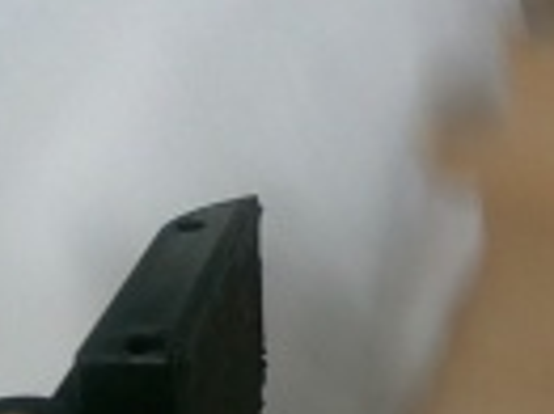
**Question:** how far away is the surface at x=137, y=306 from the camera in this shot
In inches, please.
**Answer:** 3.2 in

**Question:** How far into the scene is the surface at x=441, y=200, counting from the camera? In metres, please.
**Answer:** 0.290 m

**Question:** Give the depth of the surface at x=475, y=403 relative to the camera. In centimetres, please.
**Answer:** 24.0 cm

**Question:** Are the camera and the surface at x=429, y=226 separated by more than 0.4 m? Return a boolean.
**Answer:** false

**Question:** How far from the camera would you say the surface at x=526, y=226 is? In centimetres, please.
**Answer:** 28.2 cm

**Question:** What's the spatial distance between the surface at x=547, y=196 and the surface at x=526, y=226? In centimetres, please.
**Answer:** 1.5 cm

